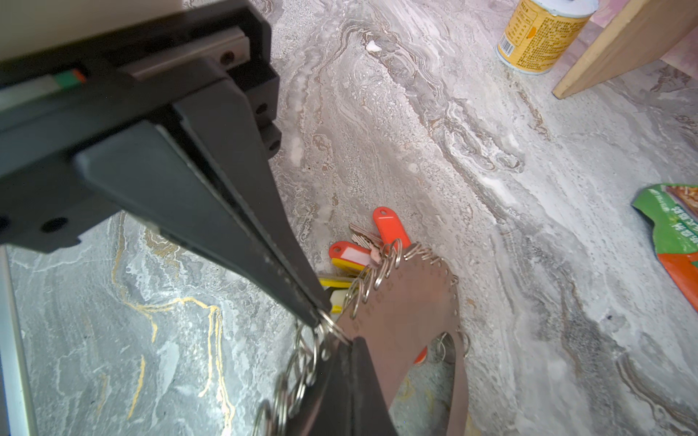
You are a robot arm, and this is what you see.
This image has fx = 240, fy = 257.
- more distant of the point at (481, 151) / the point at (409, 328): point at (481, 151)
- closest to lens, the point at (167, 145) or the yellow can seen at (540, 37): point at (167, 145)
- the point at (177, 54) depth value (m): 0.078
- estimated depth of the point at (174, 112) (m): 0.069
- the point at (167, 145)–the yellow can seen at (540, 37) distance (m): 0.370
